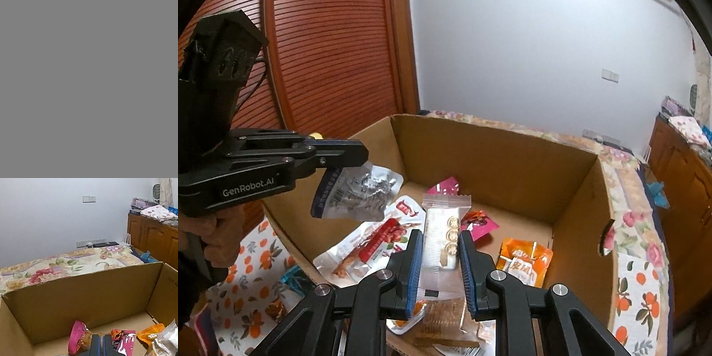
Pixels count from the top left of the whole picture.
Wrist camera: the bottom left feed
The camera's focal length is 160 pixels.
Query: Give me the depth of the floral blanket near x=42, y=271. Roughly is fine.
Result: The depth is 1.10 metres.
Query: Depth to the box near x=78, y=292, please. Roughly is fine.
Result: The depth is 0.26 metres.
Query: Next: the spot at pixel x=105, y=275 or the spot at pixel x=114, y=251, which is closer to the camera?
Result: Should be the spot at pixel x=105, y=275.
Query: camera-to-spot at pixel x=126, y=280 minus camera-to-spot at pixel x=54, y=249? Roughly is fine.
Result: Approximately -1.74 metres.
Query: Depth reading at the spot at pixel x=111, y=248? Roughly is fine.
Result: 1.43 metres from the camera.
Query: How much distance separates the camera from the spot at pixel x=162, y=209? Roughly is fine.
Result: Roughly 1.73 metres from the viewpoint.
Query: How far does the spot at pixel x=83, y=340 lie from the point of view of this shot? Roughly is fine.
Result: I'd say 0.24 metres.
